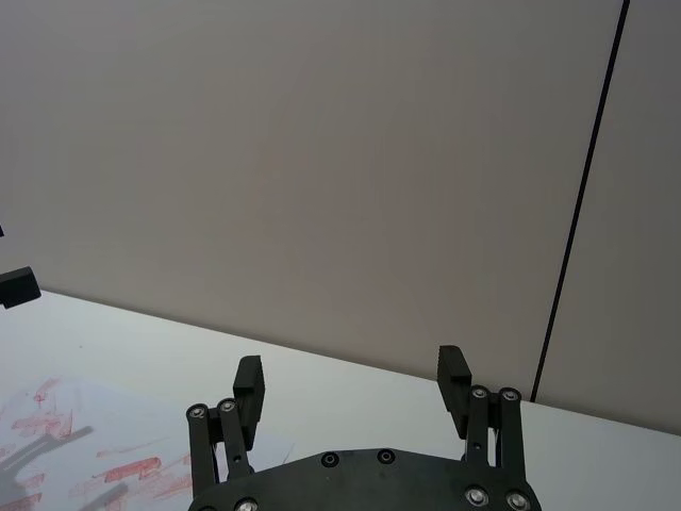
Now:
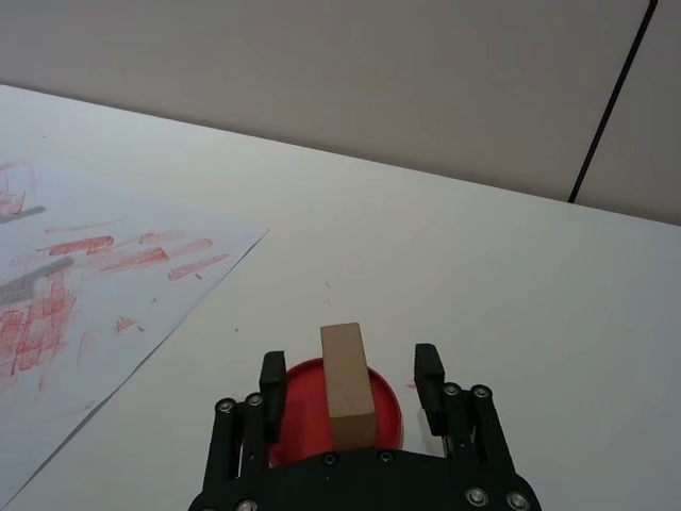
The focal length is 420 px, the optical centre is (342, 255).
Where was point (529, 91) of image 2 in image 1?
[485, 316]
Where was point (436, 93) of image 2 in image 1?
[416, 314]
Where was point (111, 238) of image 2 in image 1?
[158, 460]
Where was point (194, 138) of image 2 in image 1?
[213, 346]
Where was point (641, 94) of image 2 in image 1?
[564, 321]
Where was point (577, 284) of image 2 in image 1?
[546, 482]
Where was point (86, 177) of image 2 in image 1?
[125, 392]
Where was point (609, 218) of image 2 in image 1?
[560, 414]
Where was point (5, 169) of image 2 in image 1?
[50, 386]
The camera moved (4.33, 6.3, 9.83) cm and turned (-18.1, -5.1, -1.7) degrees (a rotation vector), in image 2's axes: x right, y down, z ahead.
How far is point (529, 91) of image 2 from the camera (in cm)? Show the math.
In image 1: (485, 316)
Lens distortion: small
Without the rotation = (485, 316) rotated by (18.1, 5.1, 1.7) degrees = (529, 187)
Shift in y = 187 − 91 = 96 px
Pixels from centre = 187 − 255 = -68 px
Depth = (focal length × move down − pixels from centre × move ahead) / shift = (420 × 6.3 − (-68) × 9.83) / 96 = (2646 − (-668.44)) / 96 = 3314.44 / 96 = 34.5 cm
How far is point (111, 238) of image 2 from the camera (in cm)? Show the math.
In image 1: (158, 460)
Lens distortion: small
Without the rotation = (158, 460) rotated by (18.1, 5.1, 1.7) degrees = (212, 305)
Shift in x = 212 − 111 = 101 px
Pixels from centre = 212 − 342 = -130 px
Depth = (focal length × move right − pixels from centre × move ahead) / shift = (420 × 4.33 − (-130) × 9.83) / 101 = (1818.6 − (-1277.9)) / 101 = 3096.5 / 101 = 30.7 cm
